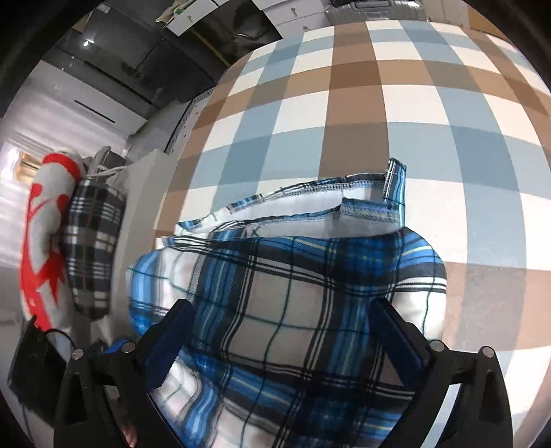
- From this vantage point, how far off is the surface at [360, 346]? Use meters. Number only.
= 0.109
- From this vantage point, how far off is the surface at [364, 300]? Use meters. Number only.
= 0.118
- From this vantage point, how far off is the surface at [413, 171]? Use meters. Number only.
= 0.131
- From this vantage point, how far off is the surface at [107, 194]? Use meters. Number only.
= 0.259
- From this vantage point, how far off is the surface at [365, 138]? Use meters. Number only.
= 0.156
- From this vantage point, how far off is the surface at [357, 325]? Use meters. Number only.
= 0.115
